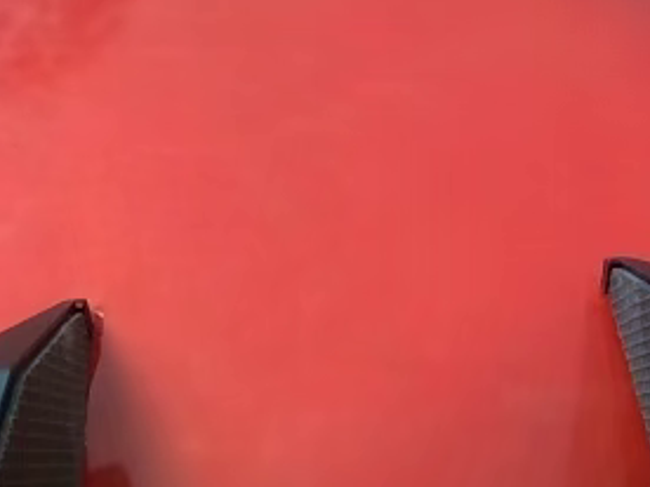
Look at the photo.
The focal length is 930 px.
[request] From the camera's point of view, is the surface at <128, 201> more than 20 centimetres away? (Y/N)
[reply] N
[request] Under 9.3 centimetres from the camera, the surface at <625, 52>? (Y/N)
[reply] N
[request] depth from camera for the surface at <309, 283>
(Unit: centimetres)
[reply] It's about 13.1 centimetres away.
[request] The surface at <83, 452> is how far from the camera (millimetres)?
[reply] 112 millimetres or so.
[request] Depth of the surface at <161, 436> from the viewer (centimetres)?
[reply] It's about 12.1 centimetres away.
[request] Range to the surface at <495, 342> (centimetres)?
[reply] Close to 12.9 centimetres.
